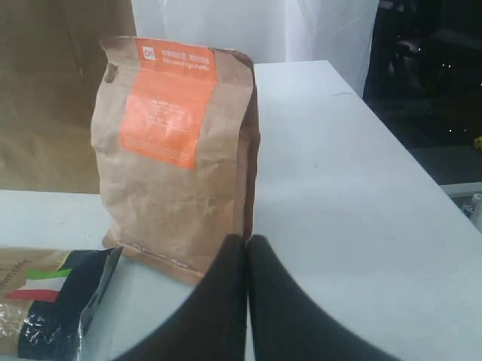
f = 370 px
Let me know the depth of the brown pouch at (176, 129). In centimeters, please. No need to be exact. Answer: 27 centimeters
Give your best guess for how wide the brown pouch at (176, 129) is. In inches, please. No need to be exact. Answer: 5 inches
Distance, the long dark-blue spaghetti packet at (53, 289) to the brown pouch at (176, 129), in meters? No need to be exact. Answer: 0.16 meters
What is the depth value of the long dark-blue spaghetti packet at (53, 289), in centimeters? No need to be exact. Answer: 29 centimeters
